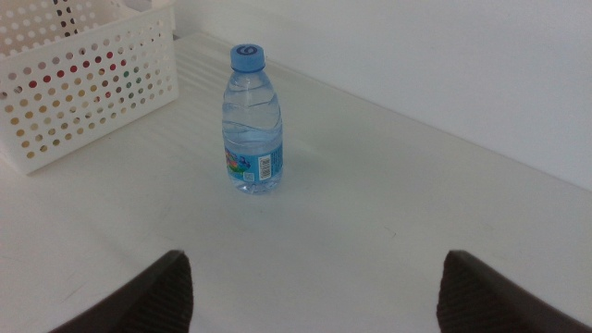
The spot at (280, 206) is zero centimetres above the table.
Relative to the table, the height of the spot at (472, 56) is twelve centimetres.
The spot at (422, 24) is fourteen centimetres above the table.
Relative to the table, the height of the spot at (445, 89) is six centimetres.
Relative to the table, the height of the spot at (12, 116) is nine centimetres.
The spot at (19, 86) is twelve centimetres above the table.
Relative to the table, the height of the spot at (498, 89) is nine centimetres.
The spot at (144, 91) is four centimetres above the table.
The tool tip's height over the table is twenty-four centimetres.
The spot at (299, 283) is zero centimetres above the table.
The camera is thirty-four centimetres above the table.
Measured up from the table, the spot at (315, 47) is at six centimetres.
